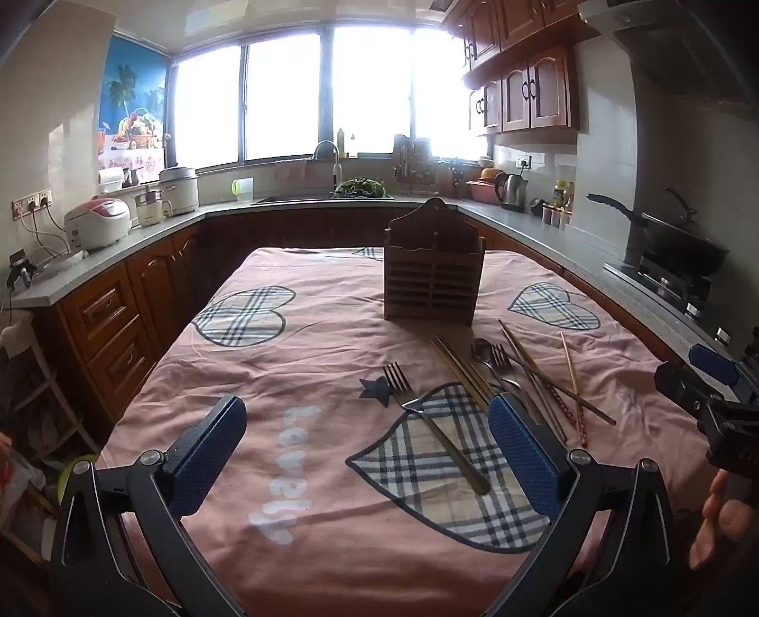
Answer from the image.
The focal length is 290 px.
Would the kettle have to move rightward in the picture to reach its centre?

no

To slide the kettle toward the centre of the photo, which side of it should you push on, left or right?

right

